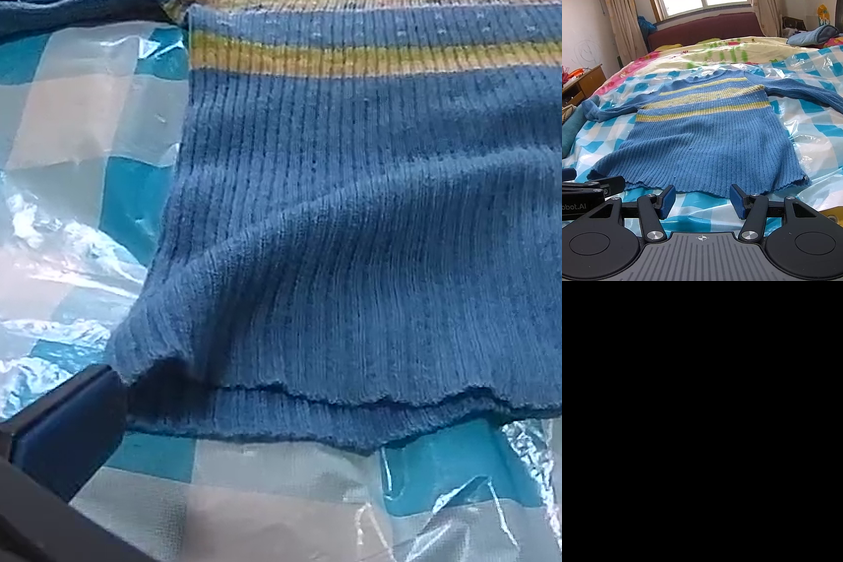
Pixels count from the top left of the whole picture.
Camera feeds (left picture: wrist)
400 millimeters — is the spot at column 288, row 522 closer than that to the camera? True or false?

true

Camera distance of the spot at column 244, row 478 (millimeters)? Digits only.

196

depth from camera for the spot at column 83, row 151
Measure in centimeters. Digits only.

31.0

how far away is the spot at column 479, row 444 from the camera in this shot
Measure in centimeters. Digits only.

20.2

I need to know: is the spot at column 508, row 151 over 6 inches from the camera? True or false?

true

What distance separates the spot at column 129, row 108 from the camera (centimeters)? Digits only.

32.5

